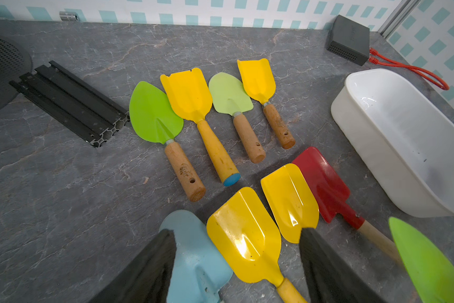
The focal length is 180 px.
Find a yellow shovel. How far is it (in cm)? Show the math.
Pixel: (243, 233)
Opposite edges: (233, 271), (281, 241)
Apparent size = √((281 − 233)² + (271 − 241)²) = 57 px
Physical size ≈ 6.6 cm
Distance from the camera = focal length × physical size ÷ apparent size = 180 × 6.6 ÷ 57 = 20.8 cm
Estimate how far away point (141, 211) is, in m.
0.21
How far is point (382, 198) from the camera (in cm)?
28.5
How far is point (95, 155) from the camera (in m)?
0.23
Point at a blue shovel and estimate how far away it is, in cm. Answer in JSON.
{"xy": [201, 270], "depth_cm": 19.4}
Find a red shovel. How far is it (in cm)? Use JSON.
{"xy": [330, 190], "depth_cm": 26.7}
